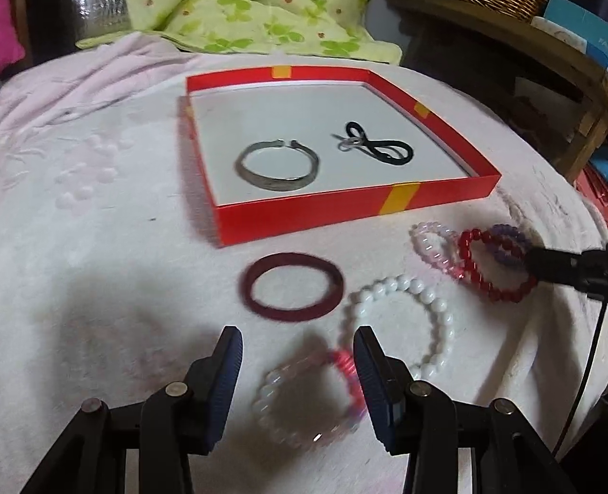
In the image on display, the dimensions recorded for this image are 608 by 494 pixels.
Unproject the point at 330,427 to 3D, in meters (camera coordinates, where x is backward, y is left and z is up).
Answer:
(-0.118, -0.013, -0.084)

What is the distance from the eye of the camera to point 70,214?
0.580ft

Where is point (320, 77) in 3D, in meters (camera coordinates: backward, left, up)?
(-0.367, -0.024, 0.240)

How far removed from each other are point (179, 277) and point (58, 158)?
0.235 meters

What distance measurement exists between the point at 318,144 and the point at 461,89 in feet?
3.100

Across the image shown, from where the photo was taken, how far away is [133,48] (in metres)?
0.358

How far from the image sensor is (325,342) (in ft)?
0.476

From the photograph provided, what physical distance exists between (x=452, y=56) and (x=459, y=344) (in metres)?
1.203

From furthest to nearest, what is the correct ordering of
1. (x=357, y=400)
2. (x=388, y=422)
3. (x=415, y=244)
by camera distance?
(x=415, y=244), (x=357, y=400), (x=388, y=422)

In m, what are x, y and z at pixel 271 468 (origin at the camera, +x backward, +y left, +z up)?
(-0.102, 0.014, -0.098)

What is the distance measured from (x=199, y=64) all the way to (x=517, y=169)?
22.52 inches

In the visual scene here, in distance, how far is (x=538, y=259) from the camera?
157 millimetres

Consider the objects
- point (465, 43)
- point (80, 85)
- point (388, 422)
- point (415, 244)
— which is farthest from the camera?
point (465, 43)

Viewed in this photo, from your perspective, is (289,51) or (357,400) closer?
(357,400)

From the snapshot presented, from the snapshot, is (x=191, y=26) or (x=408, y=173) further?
(x=191, y=26)

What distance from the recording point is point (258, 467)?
0.334ft

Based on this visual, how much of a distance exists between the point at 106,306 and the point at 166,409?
10.6 cm

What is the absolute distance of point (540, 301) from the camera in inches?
6.67

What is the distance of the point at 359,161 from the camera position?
9.69 inches

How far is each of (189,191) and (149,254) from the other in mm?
65

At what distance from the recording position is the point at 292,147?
0.244m

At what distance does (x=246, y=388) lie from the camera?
0.125 meters

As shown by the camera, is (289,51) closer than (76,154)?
No
